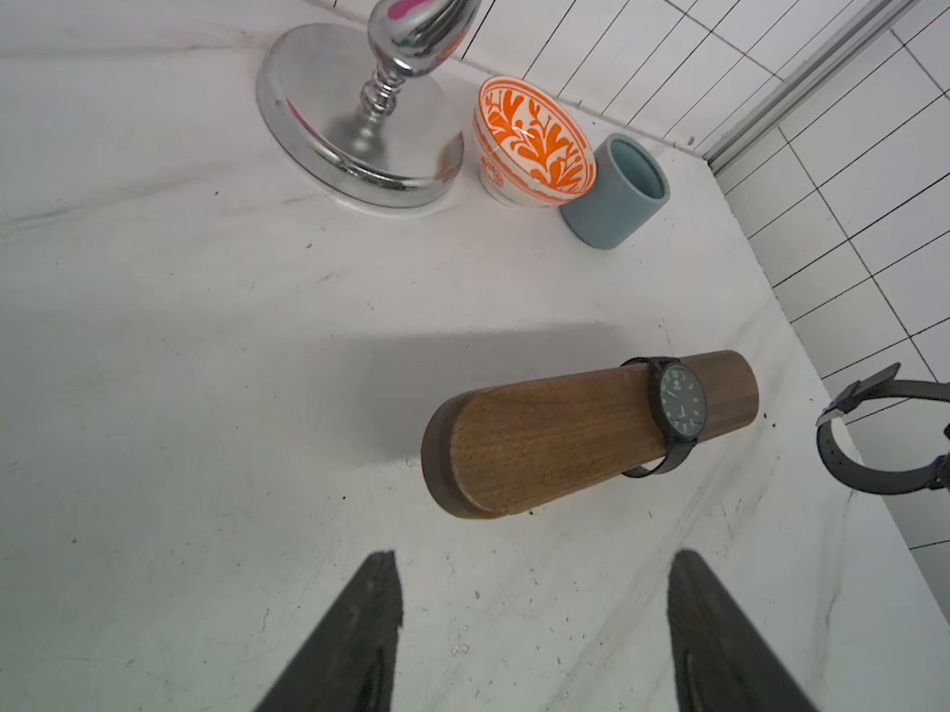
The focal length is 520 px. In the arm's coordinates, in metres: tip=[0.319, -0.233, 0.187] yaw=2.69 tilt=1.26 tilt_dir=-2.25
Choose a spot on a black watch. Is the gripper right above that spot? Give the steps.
Black watch: pixel (674, 389)
Spot straight below the gripper: (267, 673)
Error right in the picture ≈ 0.160 m
Error up in the picture ≈ 0.126 m
Picture right, in the arm's axes = (cos(yaw), sin(yaw)) = (cos(2.69), sin(2.69)) = (-0.900, 0.436)
Picture up, in the arm's axes = (-sin(yaw), cos(yaw)) = (-0.436, -0.900)
Move = error right × picture right + error up × picture up = 0.160 × (-0.900, 0.436) + 0.126 × (-0.436, -0.900) = (-0.199, -0.044) m
Goal = tip + move = (0.319, -0.233) + (-0.199, -0.044) = (0.120, -0.277) m
Distance to move = √((-0.199)² + (-0.044)²) = 0.204 m
Lined up (within 0.02 m)? 0.204 ≥ 0.02, so no
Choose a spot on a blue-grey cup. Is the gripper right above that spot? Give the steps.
Blue-grey cup: pixel (628, 194)
Spot straight below the gripper: (267, 673)
Error right in the picture ≈ 0.172 m
Error up in the picture ≈ 0.309 m
Picture right, in the arm's axes = (cos(yaw), sin(yaw)) = (cos(2.69), sin(2.69)) = (-0.900, 0.436)
Picture up, in the arm's axes = (-sin(yaw), cos(yaw)) = (-0.436, -0.900)
Move = error right × picture right + error up × picture up = 0.172 × (-0.900, 0.436) + 0.309 × (-0.436, -0.900) = (-0.290, -0.203) m
Goal = tip + move = (0.319, -0.233) + (-0.290, -0.203) = (0.029, -0.436) m
Distance to move = √((-0.290)² + (-0.203)²) = 0.354 m
Lined up (within 0.02 m)? 0.354 ≥ 0.02, so no
